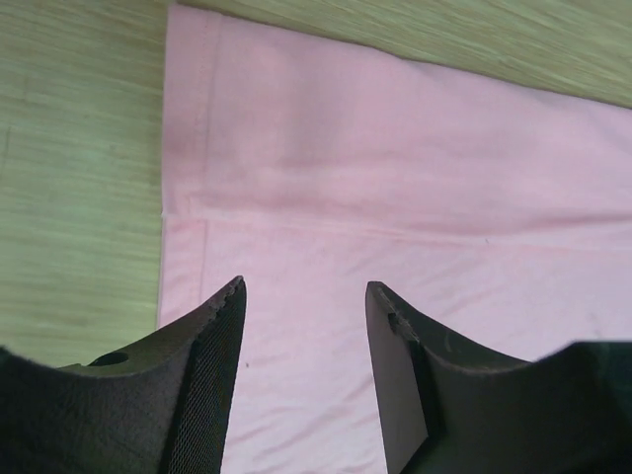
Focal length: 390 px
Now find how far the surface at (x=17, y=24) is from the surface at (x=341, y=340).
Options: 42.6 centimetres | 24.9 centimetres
24.9 centimetres
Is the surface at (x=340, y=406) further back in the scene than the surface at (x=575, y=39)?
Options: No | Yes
Yes
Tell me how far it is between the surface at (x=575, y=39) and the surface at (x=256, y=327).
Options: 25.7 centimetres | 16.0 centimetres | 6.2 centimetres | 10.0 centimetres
25.7 centimetres
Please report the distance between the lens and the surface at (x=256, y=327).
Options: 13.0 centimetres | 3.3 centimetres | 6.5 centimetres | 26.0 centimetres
26.0 centimetres
